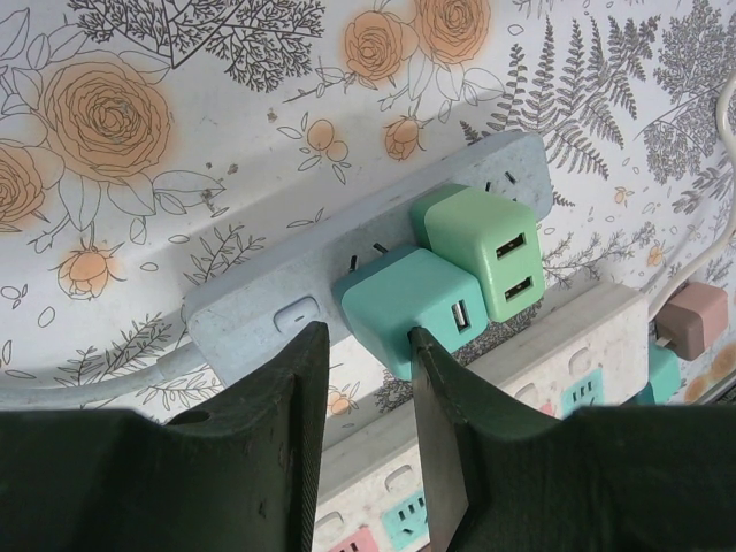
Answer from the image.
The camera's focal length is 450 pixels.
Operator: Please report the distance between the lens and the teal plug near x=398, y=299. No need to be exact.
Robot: about 6 in
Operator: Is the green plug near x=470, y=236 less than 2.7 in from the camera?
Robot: no
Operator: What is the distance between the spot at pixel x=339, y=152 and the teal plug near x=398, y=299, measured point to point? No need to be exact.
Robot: about 3 in
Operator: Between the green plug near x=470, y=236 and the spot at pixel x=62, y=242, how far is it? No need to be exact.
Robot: about 6 in
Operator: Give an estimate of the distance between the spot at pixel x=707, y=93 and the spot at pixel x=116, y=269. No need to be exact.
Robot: about 14 in
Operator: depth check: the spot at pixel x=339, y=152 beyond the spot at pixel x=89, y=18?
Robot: yes
